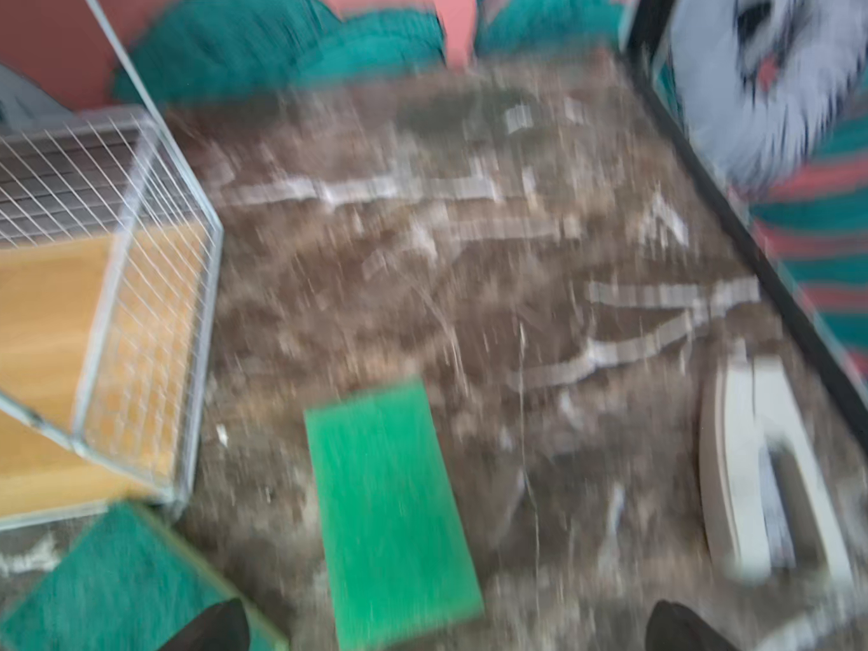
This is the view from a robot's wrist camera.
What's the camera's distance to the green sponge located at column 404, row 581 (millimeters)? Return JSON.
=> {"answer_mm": 206}
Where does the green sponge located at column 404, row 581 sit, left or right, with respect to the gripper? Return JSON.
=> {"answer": "left"}
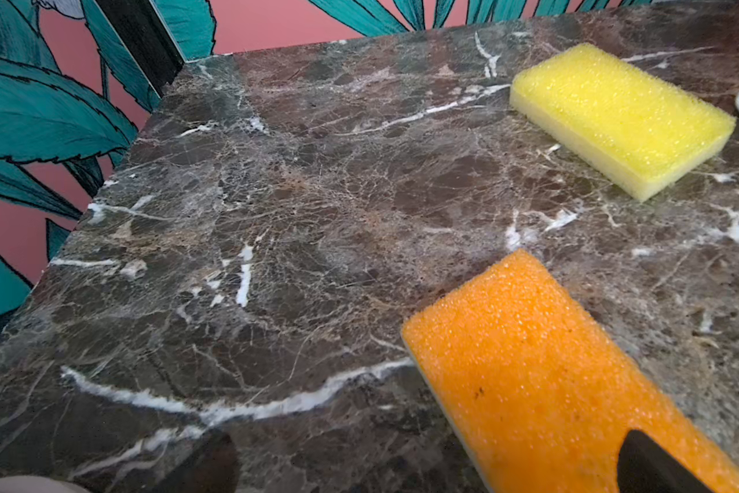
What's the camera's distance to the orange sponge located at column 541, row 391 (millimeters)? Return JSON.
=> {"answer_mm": 143}
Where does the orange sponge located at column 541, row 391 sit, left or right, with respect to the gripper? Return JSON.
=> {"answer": "right"}
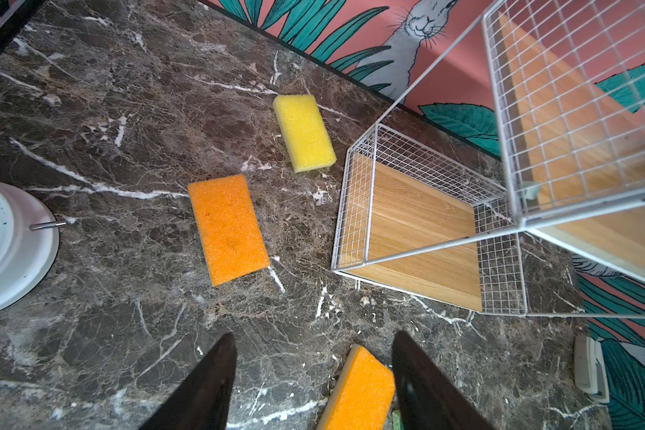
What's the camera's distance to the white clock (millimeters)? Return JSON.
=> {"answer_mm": 211}
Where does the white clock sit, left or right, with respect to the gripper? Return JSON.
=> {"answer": "left"}
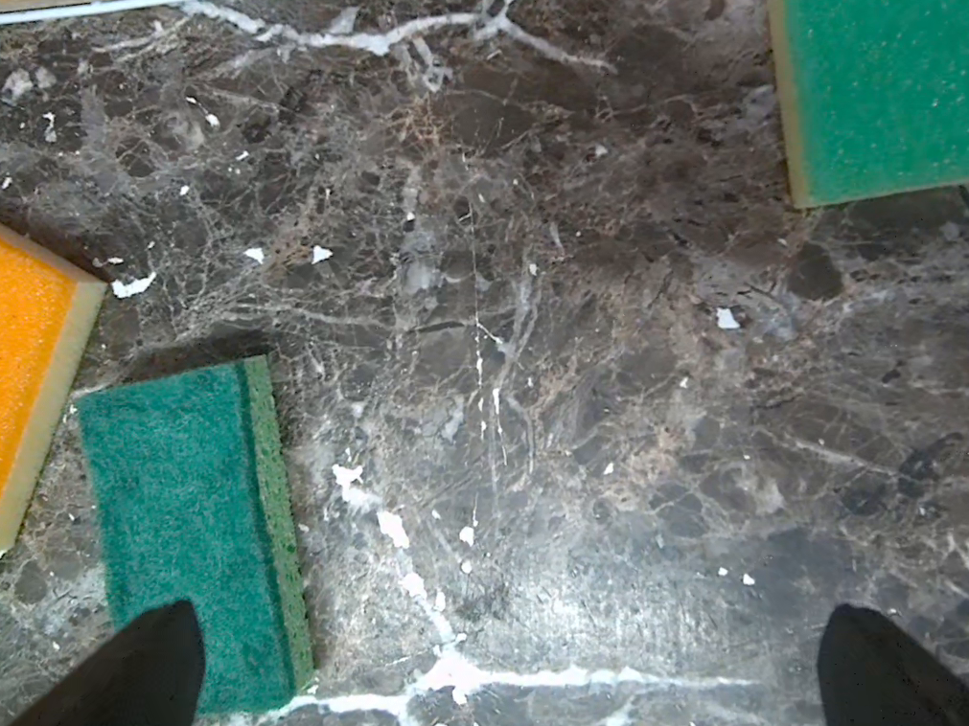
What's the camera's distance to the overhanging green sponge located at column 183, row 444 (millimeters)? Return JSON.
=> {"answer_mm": 238}
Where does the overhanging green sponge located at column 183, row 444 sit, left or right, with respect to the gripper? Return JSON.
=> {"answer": "left"}
